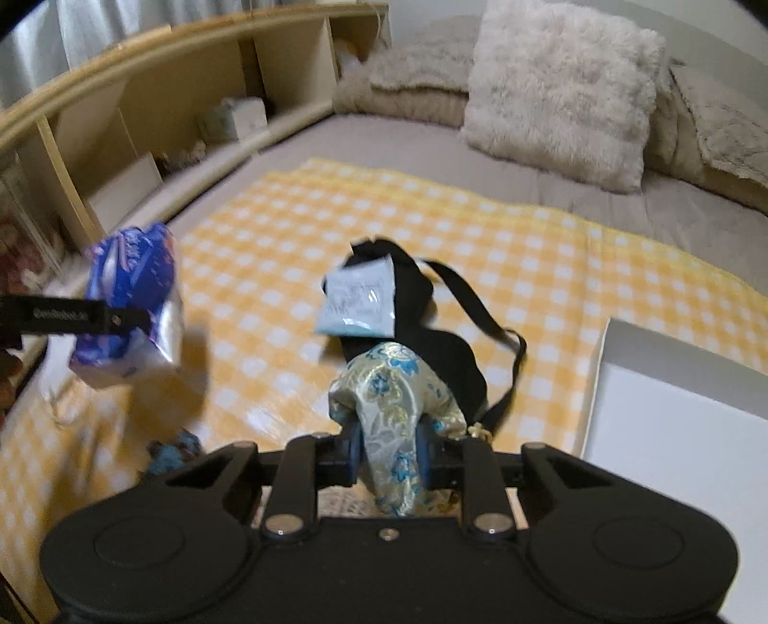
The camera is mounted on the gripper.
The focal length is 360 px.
In this picture, how far from the camera is the white flat box? Round it. 22 cm.
how wide the light blue sachet is? Round it. 6 cm.
How do the light blue sachet and the wooden shelf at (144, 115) compare, which is closer to the camera? The light blue sachet.
How far back from the lens is the black strapped pouch? Round it. 30 cm.
